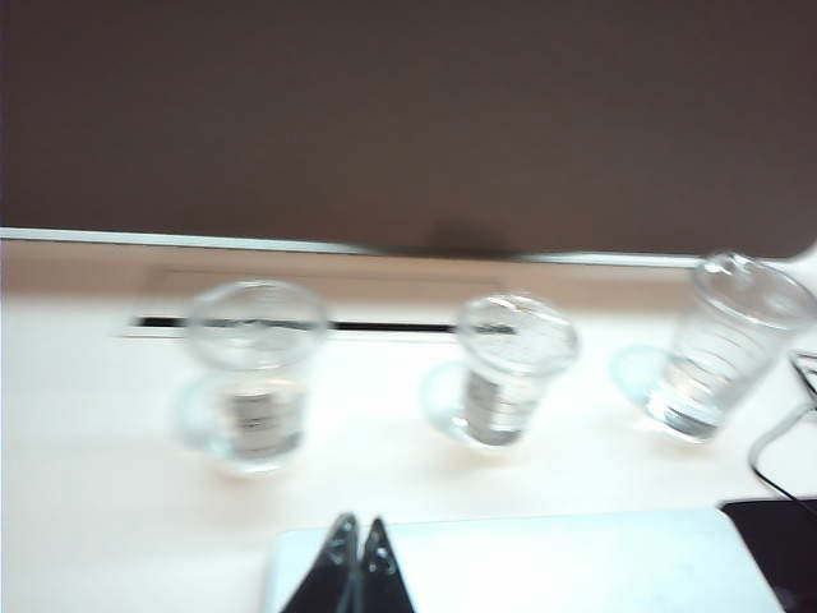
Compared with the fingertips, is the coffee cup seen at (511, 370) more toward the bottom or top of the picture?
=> top
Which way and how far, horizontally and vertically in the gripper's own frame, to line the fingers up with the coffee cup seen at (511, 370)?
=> right by 2.8 inches, down by 6.2 inches
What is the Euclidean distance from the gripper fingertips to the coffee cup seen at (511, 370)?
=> around 12.7 inches
